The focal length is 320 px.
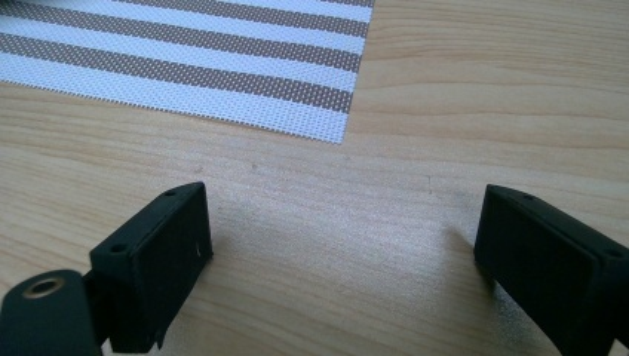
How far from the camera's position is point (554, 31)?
0.15 m

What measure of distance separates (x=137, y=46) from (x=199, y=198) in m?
0.10

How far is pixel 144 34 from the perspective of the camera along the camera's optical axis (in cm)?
14.8

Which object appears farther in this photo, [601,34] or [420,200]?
[601,34]

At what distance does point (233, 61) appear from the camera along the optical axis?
0.14 metres

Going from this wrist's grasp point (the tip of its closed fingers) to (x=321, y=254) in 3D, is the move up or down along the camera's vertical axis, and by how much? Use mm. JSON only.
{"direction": "down", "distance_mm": 17}

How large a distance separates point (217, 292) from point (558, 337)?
3.26 inches

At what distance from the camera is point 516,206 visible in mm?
72

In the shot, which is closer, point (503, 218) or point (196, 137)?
point (503, 218)

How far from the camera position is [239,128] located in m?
0.12

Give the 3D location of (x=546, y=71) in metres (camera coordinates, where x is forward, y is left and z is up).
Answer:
(0.138, -0.100, 0.046)

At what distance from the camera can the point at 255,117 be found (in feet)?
0.41

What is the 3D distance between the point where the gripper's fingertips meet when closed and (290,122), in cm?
3.5

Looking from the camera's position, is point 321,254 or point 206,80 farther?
point 206,80

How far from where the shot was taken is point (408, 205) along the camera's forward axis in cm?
10.8

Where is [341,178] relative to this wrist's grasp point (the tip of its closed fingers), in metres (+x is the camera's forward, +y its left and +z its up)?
(0.000, -0.001, 0.006)

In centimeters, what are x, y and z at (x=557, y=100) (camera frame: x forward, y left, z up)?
(13.0, -9.9, 3.2)

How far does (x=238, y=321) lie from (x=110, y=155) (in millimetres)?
77

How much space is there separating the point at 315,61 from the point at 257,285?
0.312 ft

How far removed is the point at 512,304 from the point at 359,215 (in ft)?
0.17

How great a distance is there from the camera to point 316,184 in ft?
0.37

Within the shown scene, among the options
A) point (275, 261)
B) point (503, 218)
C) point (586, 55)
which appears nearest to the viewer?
point (503, 218)

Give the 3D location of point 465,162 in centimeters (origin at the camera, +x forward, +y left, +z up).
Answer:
(11.6, -5.5, 0.6)

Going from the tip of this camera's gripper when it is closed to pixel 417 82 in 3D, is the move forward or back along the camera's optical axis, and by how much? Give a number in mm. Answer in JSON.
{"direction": "forward", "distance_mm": 22}

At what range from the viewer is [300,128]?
0.12m

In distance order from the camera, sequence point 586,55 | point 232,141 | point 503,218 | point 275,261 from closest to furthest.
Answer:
point 503,218 < point 275,261 < point 232,141 < point 586,55
